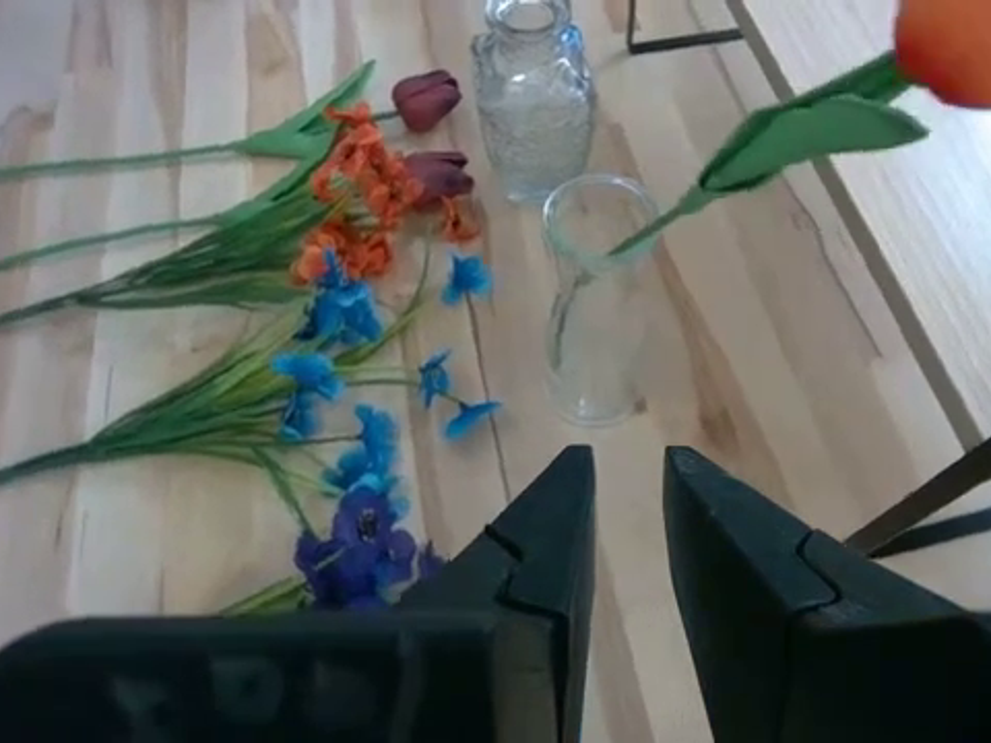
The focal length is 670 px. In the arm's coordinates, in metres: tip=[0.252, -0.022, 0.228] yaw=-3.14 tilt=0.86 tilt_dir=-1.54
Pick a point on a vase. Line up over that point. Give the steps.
Vase: at (597, 207)
Going straight down, the gripper lands at: (617, 647)
Error right in the image ~ -0.007 m
Error up in the image ~ 0.154 m
Image right, in the arm's axes = (cos(yaw), sin(yaw)) = (cos(-3.14), sin(-3.14)) = (-1.000, -0.002)
Image up, in the arm's axes = (-sin(yaw), cos(yaw)) = (0.002, -1.000)
Move = error right * image right + error up * image up = -0.007 * (-1.000, -0.002) + 0.154 * (0.002, -1.000) = (0.007, -0.154) m
New position = tip + move = (0.252, -0.022) + (0.007, -0.154) = (0.259, -0.176) m
Distance to move = sqrt(0.007**2 + (-0.154)**2) = 0.154 m
Already lined up (within 0.02 m)? 0.154 >= 0.02, so no
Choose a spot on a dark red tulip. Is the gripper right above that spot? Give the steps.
Dark red tulip: at (428, 95)
Going straight down, the gripper lands at: (617, 647)
Error right in the image ~ -0.121 m
Error up in the image ~ 0.343 m
Image right, in the arm's axes = (cos(yaw), sin(yaw)) = (cos(-3.14), sin(-3.14)) = (-1.000, -0.002)
Image up, in the arm's axes = (-sin(yaw), cos(yaw)) = (0.002, -1.000)
Move = error right * image right + error up * image up = -0.121 * (-1.000, -0.002) + 0.343 * (0.002, -1.000) = (0.122, -0.343) m
New position = tip + move = (0.252, -0.022) + (0.122, -0.343) = (0.374, -0.365) m
Distance to move = sqrt(0.122**2 + (-0.343)**2) = 0.364 m
Lined up (within 0.02 m)? 0.364 >= 0.02, so no
